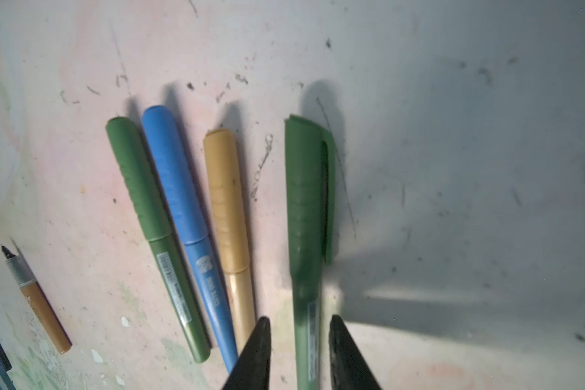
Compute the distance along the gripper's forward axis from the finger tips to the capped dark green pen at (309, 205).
0.3 in
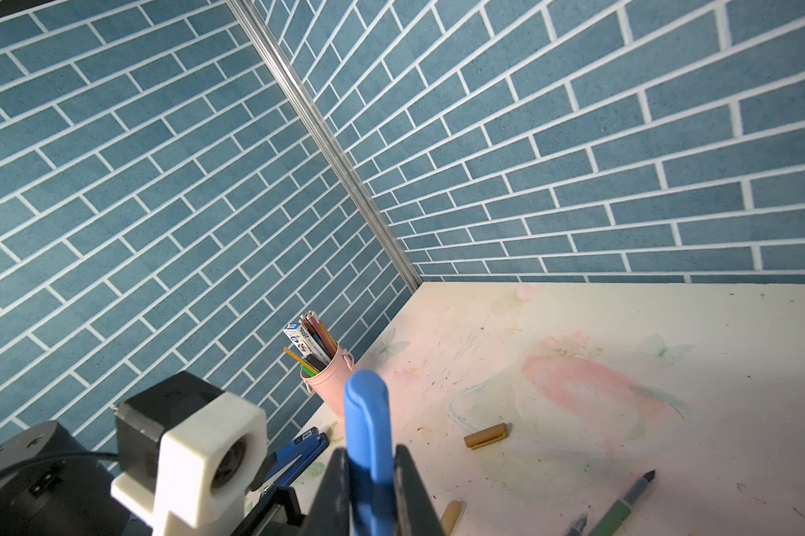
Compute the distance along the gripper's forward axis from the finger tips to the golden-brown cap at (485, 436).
8.8 in
